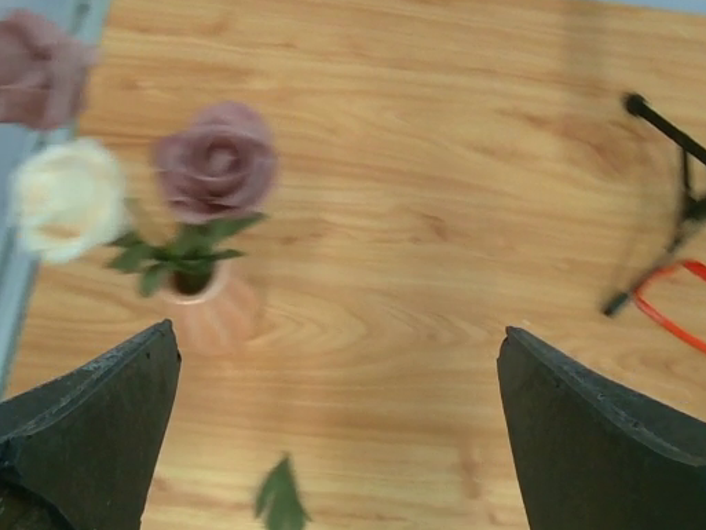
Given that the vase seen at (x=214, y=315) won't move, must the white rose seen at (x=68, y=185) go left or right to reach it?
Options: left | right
right
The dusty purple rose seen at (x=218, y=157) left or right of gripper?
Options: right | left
left
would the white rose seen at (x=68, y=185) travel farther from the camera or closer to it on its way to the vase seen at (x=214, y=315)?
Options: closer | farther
farther
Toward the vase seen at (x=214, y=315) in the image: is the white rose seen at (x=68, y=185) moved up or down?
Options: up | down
down
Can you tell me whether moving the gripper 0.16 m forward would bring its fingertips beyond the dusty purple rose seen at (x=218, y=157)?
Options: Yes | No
Yes
